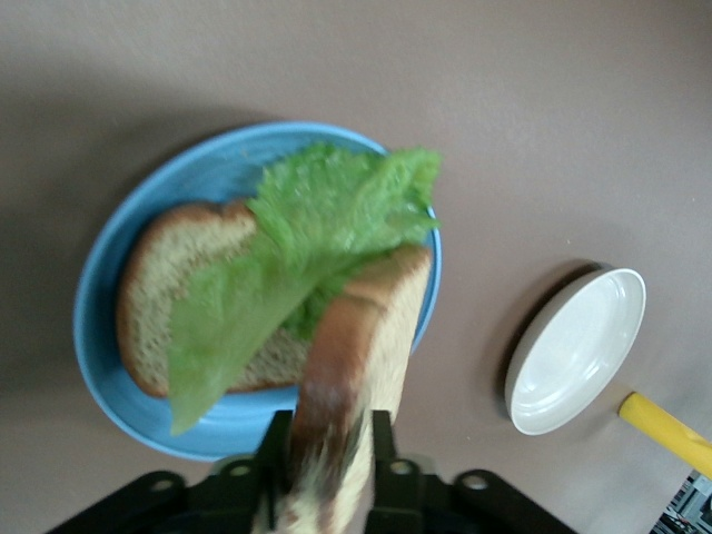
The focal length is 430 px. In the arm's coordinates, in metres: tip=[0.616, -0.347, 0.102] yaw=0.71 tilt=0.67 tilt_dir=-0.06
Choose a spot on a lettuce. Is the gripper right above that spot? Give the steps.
Lettuce: pixel (332, 208)
Going straight down, the gripper lands at: (332, 434)
Offset right in the picture: about 0.043 m
Offset up in the picture: about 0.056 m
Picture right, in the arm's axes = (cos(yaw), sin(yaw)) = (cos(0.71), sin(0.71)) = (0.758, 0.652)
Picture up, in the arm's axes = (-sin(yaw), cos(yaw)) = (-0.652, 0.758)
Move = offset right * picture right + offset up * picture up = 0.043 * (0.758, 0.652) + 0.056 * (-0.652, 0.758) = (-0.004, 0.070) m
New position = tip + move = (0.616, -0.347) + (-0.004, 0.070) = (0.612, -0.277) m
Distance to move = sqrt((-0.004)^2 + 0.070^2) = 0.070 m
Lined up (within 0.02 m)? 0.070 >= 0.02, so no
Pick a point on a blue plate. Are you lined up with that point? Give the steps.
Blue plate: pixel (220, 169)
Going straight down, the gripper lands at: (332, 434)
Offset right in the picture: about -0.003 m
Offset up in the picture: about 0.078 m
Picture right, in the arm's axes = (cos(yaw), sin(yaw)) = (cos(0.71), sin(0.71)) = (0.758, 0.652)
Picture up, in the arm's axes = (-sin(yaw), cos(yaw)) = (-0.652, 0.758)
Move = offset right * picture right + offset up * picture up = -0.003 * (0.758, 0.652) + 0.078 * (-0.652, 0.758) = (-0.053, 0.057) m
New position = tip + move = (0.616, -0.347) + (-0.053, 0.057) = (0.563, -0.290) m
Distance to move = sqrt((-0.053)^2 + 0.057^2) = 0.078 m
Lined up (within 0.02 m)? 0.078 >= 0.02, so no
